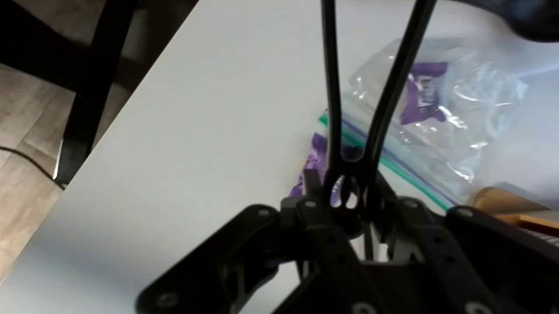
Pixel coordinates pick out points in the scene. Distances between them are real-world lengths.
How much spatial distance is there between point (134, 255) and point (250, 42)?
224mm

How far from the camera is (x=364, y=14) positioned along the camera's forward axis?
0.325 meters

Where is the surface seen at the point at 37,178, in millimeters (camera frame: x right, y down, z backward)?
(-796, 67, -1046)

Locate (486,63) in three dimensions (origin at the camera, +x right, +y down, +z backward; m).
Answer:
(0.225, -0.105, -0.353)

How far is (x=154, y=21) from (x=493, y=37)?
98.8cm

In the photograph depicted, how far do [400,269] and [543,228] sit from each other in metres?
0.330

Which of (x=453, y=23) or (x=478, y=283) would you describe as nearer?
(x=478, y=283)

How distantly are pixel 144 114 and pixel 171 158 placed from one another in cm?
4.6

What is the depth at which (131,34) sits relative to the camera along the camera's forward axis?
40.34 inches

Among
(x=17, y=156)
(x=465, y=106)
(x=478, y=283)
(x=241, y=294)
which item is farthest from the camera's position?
(x=17, y=156)

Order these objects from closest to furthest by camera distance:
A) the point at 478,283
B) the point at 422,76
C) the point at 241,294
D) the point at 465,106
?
the point at 478,283, the point at 241,294, the point at 422,76, the point at 465,106

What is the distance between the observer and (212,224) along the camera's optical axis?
0.303 metres

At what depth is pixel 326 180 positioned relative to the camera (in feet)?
0.516

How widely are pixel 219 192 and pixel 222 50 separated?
0.134 m

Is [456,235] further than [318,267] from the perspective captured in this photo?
Yes

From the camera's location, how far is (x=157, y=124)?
29.1cm

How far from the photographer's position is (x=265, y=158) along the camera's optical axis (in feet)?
1.019

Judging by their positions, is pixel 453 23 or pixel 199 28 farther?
pixel 453 23

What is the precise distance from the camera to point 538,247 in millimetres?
101

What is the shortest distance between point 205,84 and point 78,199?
0.151 metres

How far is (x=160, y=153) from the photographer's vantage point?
0.292 m

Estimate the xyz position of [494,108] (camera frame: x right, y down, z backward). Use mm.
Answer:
(236, -55, -356)

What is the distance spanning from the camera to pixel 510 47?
0.358 m
